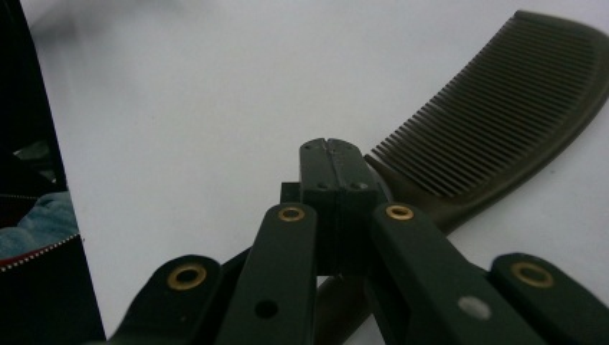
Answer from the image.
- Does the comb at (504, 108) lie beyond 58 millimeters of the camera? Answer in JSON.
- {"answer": true}
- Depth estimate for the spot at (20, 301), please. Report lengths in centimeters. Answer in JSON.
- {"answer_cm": 18.5}
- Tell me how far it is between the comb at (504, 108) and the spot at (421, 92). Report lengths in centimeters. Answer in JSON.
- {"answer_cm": 3.5}
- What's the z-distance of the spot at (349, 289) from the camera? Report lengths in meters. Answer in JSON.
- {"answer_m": 0.096}
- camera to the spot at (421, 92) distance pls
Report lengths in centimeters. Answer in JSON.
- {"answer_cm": 14.6}
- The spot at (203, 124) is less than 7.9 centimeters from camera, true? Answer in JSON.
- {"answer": false}
